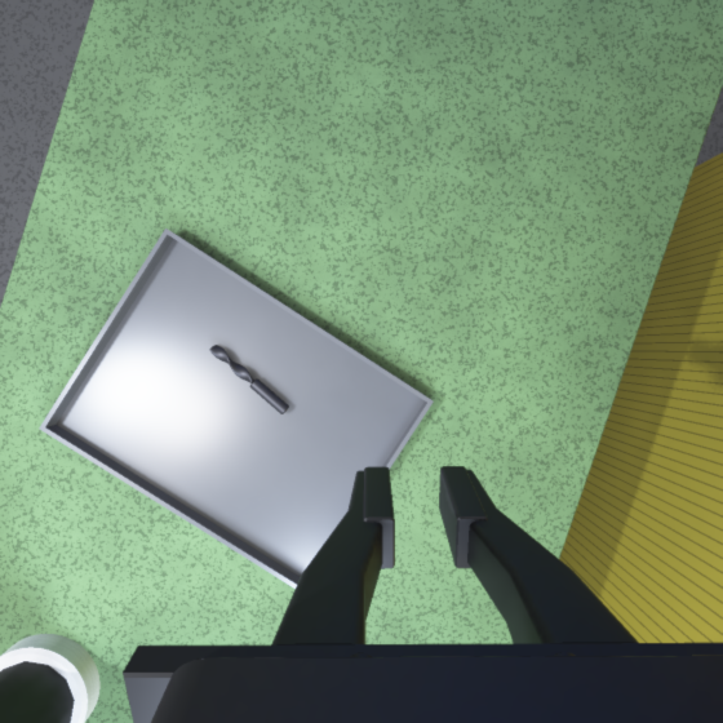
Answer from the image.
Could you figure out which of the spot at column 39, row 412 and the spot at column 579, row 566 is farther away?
Probably the spot at column 579, row 566.
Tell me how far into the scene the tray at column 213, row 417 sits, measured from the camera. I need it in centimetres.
About 35.7 centimetres from the camera.
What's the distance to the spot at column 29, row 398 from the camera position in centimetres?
I'd say 35.7 centimetres.
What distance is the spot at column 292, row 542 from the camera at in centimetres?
About 36.1 centimetres.
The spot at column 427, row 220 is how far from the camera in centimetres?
I'd estimate 35.7 centimetres.
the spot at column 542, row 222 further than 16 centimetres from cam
Yes.
